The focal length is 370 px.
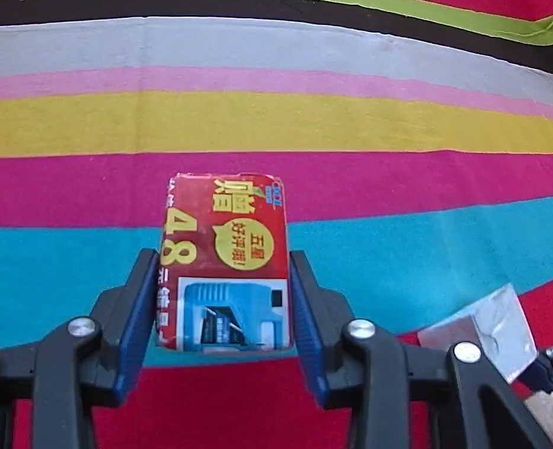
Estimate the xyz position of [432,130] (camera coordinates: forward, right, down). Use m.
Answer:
(0.230, 0.110, -0.060)

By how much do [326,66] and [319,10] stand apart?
7.6cm

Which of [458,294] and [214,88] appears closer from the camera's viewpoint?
[458,294]

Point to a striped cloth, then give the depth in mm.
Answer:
[218, 103], 198 mm

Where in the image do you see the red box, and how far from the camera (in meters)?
(227,245), 0.107 meters

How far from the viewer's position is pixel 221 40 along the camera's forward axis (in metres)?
0.223

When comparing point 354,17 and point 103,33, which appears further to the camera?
point 354,17

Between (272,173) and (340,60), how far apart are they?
117 mm

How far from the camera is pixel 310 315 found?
3.51 inches

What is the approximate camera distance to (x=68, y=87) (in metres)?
0.179

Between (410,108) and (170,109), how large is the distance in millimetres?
163

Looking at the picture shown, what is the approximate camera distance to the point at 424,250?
0.188 metres

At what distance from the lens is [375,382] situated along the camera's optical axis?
0.219 ft

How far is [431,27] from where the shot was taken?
30.7cm

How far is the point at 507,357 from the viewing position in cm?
12.3

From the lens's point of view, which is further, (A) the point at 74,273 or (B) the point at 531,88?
(B) the point at 531,88

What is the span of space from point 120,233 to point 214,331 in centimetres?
8.1

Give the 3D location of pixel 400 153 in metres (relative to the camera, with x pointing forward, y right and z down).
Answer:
(0.214, 0.077, -0.041)

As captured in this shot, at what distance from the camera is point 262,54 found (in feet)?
0.738
